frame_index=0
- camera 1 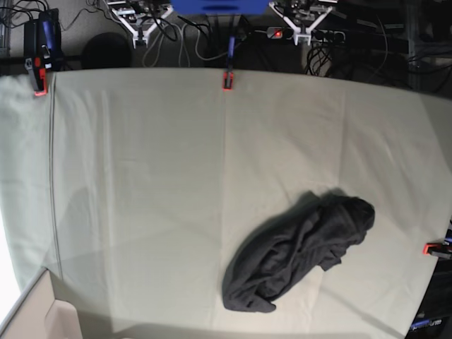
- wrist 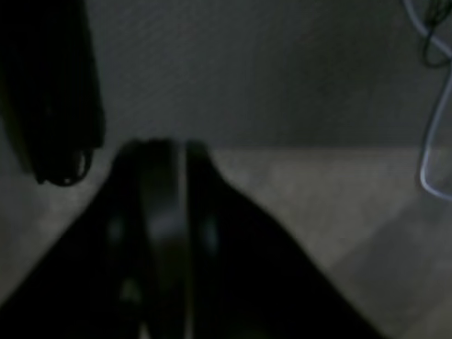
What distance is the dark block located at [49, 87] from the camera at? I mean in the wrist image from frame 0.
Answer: Approximately 62.6 cm.
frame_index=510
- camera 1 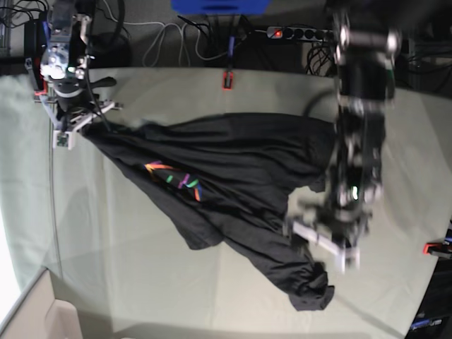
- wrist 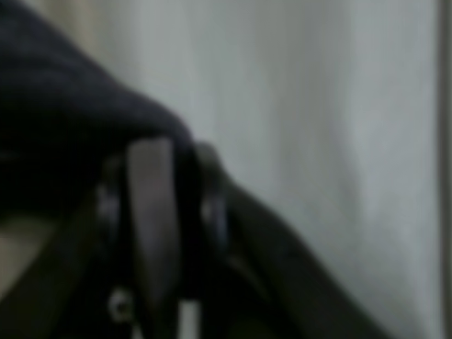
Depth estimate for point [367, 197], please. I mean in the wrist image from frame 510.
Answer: Approximately 16.1 cm.
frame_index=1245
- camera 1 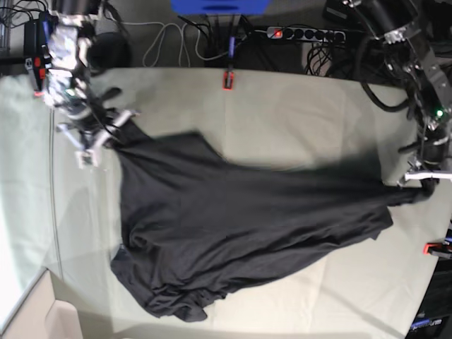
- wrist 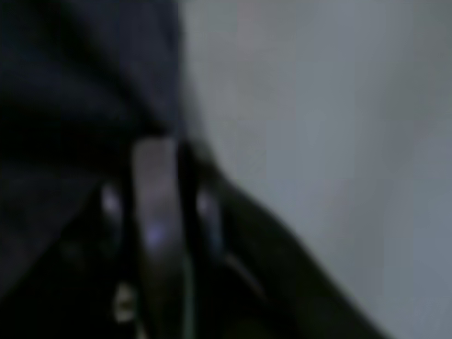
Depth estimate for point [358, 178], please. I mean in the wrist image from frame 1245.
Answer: Approximately 13.3 cm.
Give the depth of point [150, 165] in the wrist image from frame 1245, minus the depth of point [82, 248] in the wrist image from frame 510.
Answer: 2.2 cm.
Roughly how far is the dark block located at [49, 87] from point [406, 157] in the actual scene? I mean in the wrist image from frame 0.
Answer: Approximately 53.2 cm.
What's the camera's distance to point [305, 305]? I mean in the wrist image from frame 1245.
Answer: Approximately 7.0 cm.
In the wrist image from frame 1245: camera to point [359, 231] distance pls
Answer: Approximately 13.3 cm.
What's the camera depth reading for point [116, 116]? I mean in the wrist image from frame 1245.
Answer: Approximately 12.4 cm.
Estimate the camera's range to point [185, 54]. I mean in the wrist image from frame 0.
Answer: Approximately 66.2 cm.
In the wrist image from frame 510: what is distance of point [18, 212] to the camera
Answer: Approximately 13.5 cm.
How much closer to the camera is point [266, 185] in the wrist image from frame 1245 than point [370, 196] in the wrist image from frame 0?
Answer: 70.5 cm.
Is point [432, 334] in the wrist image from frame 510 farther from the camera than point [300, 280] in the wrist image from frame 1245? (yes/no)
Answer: Yes.
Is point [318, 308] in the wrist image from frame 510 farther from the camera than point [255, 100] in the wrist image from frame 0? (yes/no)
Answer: No.
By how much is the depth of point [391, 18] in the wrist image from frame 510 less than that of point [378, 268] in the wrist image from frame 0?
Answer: 76.8 cm.
